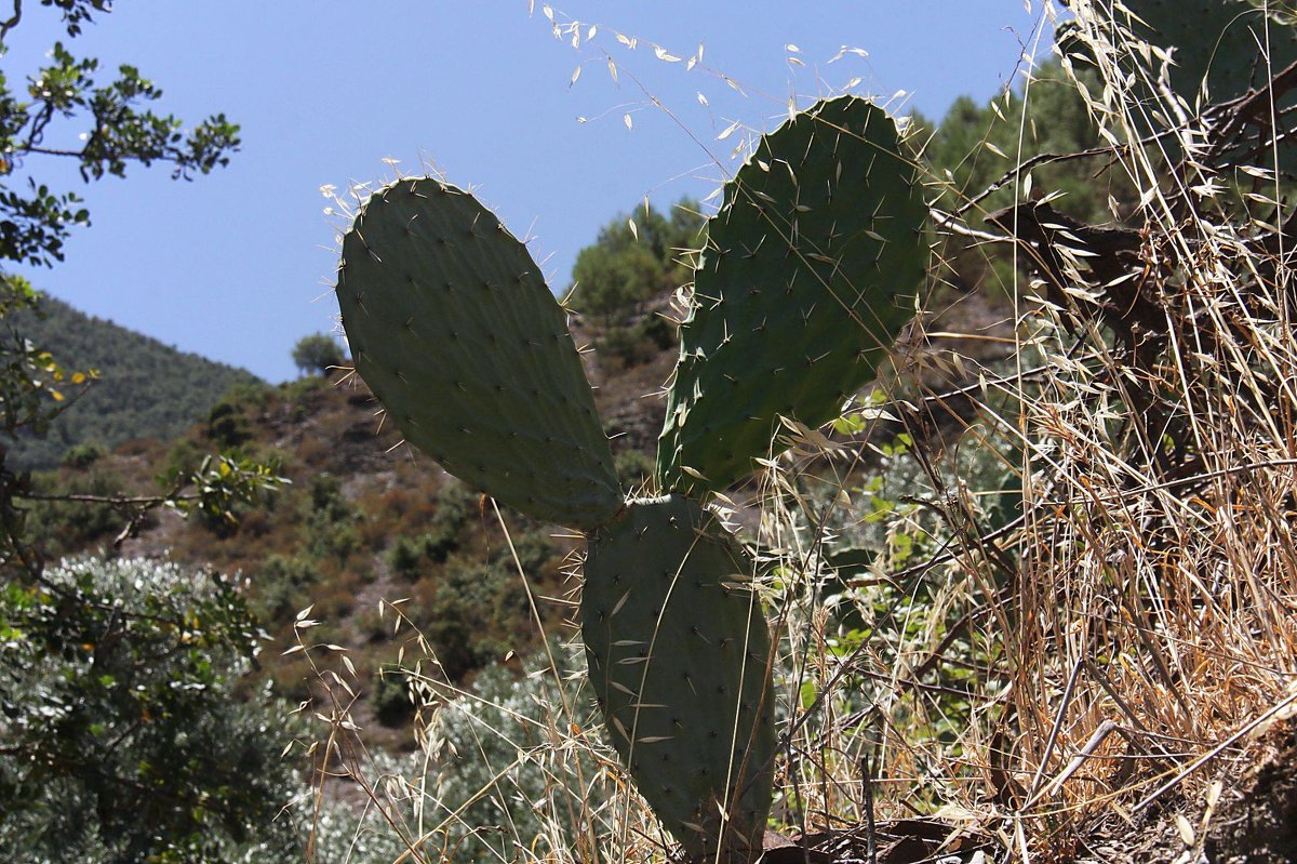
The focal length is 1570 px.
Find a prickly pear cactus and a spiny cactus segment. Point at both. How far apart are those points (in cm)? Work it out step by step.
Prickly pear cactus: at (726, 409), depth ≈ 115.0 cm
Spiny cactus segment: at (793, 291), depth ≈ 115.5 cm
Gap across the image ≈ 10.0 cm
Depth gap = 115.5 - 115.0 = 0.5 cm
Total distance = √(gap across the image² + depth gap²) = √(10.0² + 0.5²) = 10.0 cm
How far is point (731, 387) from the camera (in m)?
1.150
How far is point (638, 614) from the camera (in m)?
1.130
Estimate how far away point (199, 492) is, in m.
1.478
